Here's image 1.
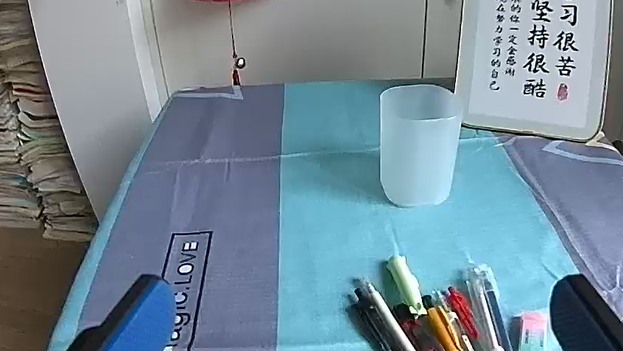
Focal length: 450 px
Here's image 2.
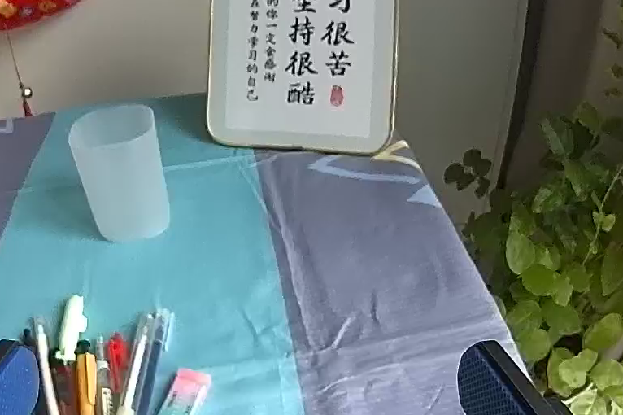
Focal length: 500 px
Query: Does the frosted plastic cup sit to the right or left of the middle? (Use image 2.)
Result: Left
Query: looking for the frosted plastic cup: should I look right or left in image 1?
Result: Right
